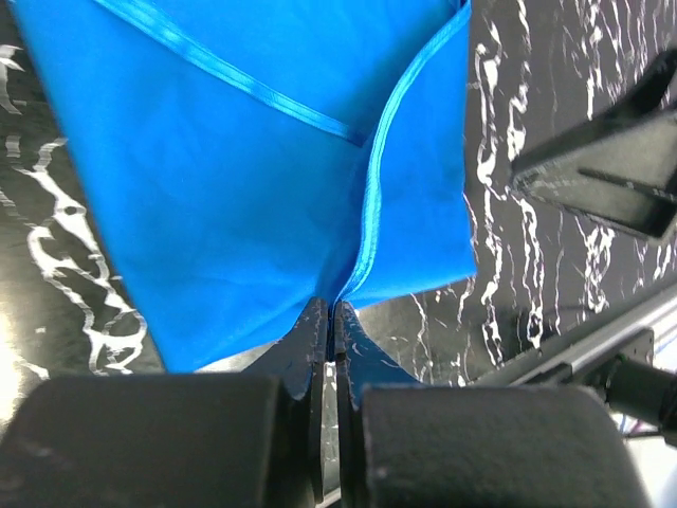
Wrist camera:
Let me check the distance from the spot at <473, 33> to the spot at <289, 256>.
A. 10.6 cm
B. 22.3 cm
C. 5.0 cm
B
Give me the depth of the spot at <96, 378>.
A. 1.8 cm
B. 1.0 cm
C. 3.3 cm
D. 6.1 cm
C
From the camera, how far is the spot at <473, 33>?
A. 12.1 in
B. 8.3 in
A
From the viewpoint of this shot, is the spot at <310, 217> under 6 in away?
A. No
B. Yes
A
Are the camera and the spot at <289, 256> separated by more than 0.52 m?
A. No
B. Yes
A
